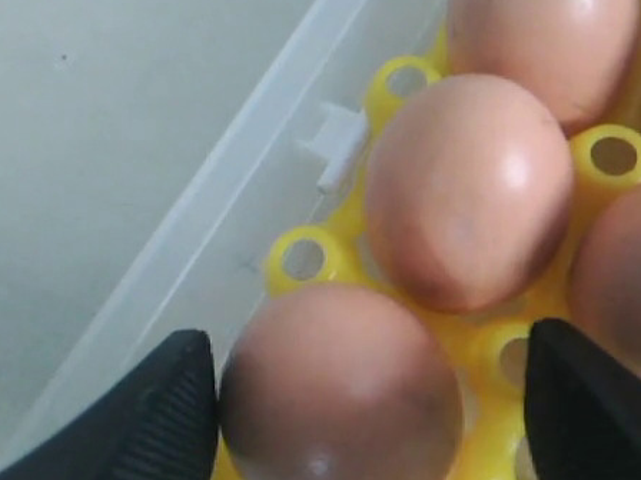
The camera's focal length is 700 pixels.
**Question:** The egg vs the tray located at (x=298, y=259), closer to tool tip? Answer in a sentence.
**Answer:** The egg, it's closer.

